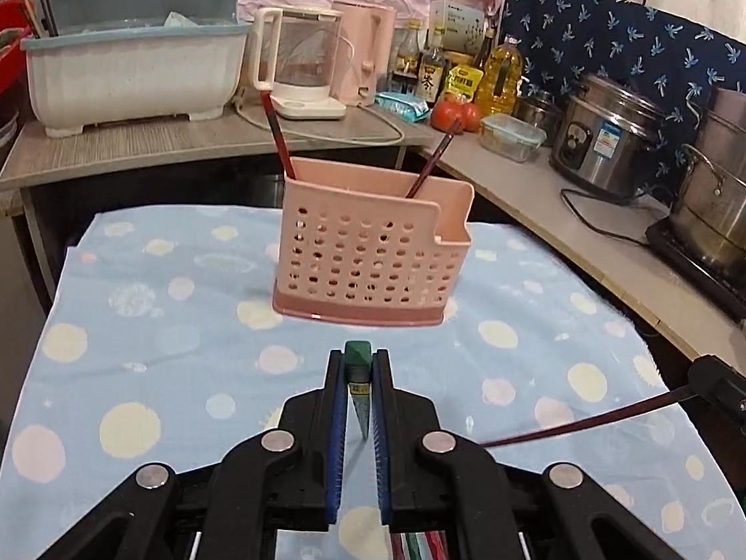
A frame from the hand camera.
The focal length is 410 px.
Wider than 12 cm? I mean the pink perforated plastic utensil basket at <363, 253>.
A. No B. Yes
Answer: B
